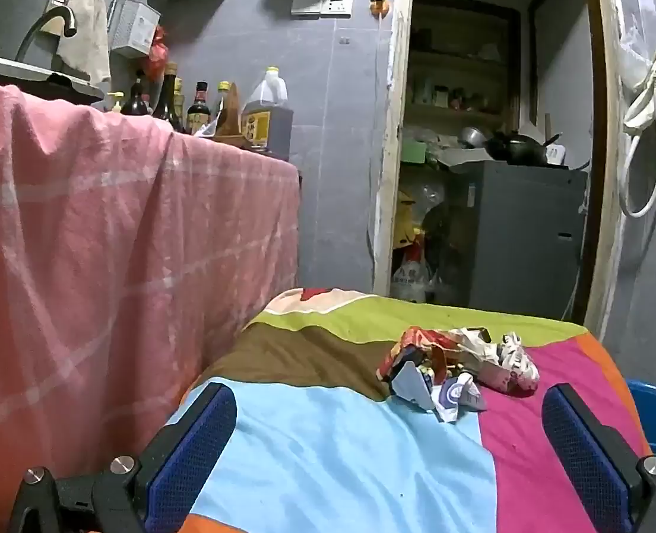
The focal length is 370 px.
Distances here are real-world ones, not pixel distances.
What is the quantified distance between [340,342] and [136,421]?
9.85 inches

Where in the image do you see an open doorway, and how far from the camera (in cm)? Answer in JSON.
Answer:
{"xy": [496, 149], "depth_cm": 145.1}

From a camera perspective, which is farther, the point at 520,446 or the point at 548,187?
the point at 548,187

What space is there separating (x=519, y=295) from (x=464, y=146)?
3.821 ft

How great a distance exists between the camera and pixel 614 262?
86.9cm

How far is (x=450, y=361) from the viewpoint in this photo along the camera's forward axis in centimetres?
31.6

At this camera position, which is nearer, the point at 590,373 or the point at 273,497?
the point at 273,497

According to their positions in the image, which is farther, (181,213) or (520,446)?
(181,213)

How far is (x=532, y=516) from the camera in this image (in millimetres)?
159

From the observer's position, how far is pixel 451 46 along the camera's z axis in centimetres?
195.4

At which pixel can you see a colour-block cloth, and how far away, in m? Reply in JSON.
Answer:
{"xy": [348, 465], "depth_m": 0.230}

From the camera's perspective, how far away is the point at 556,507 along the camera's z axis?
0.16 metres

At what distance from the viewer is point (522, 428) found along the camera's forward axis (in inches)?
9.98

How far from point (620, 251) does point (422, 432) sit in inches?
40.71

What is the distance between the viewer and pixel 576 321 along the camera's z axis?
101.8 centimetres

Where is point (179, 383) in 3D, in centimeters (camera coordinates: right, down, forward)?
(-15.7, 11.7, 34.1)

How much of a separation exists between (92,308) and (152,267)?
3.28 inches

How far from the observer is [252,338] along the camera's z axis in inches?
16.46

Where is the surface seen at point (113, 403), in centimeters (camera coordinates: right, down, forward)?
(-20.1, 11.8, 27.3)
